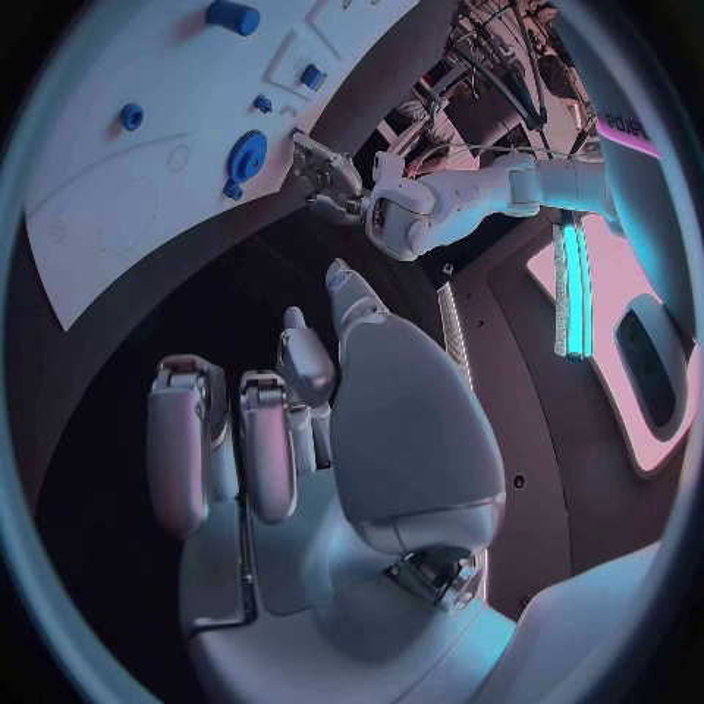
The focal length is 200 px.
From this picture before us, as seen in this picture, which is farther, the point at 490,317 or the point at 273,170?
the point at 490,317

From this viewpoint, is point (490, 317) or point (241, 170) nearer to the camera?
point (241, 170)

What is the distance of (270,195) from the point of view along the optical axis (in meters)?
0.350

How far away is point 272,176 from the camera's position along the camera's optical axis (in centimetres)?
28.6

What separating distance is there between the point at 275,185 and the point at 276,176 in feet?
0.073

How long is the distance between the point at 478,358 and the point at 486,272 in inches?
41.44

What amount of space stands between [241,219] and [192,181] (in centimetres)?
18.5

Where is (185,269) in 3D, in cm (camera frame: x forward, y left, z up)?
(24.9, 26.3, 10.8)

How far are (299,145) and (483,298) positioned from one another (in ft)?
7.362

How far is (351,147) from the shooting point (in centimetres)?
49.3

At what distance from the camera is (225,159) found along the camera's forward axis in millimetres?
164

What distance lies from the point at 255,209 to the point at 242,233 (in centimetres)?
5.3

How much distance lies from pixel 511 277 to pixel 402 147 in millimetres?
1523

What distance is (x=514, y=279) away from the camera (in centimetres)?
156.8

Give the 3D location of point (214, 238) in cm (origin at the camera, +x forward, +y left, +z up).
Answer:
(27.8, 22.9, 15.8)

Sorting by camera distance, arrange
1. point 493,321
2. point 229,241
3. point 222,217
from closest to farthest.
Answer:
point 222,217, point 229,241, point 493,321

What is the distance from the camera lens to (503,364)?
130.9 centimetres

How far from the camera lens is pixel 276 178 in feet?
0.991

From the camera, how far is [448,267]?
250.0 centimetres

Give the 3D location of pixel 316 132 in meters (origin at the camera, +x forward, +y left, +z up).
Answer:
(0.289, 0.058, 0.337)

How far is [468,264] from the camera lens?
7.647 ft

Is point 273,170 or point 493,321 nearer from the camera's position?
point 273,170

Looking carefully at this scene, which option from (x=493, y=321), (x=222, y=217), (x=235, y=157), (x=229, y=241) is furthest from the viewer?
(x=493, y=321)
